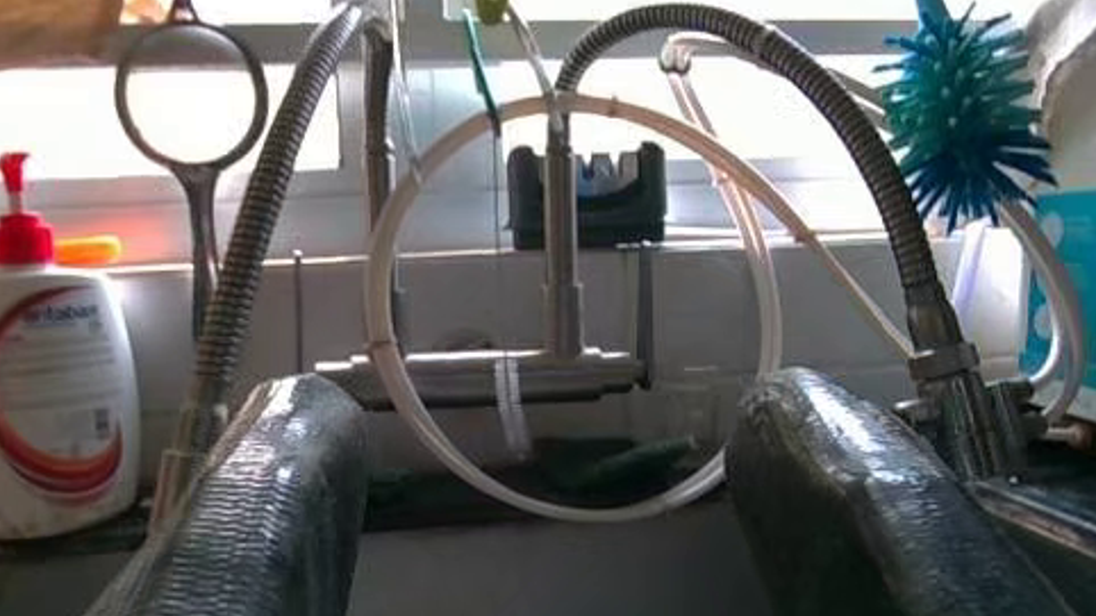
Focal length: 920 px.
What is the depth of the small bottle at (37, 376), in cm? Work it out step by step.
True span ~ 15.6 cm
Edge pixels: (37, 214), (37, 535)
Span in pixels = 535 - 214 = 321 px
Depth = focal length * true span / span in pixels = 920 * 15.6 / 321 = 44.7 cm
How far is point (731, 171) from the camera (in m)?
0.461
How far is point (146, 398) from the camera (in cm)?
50.0
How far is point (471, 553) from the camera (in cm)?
47.3
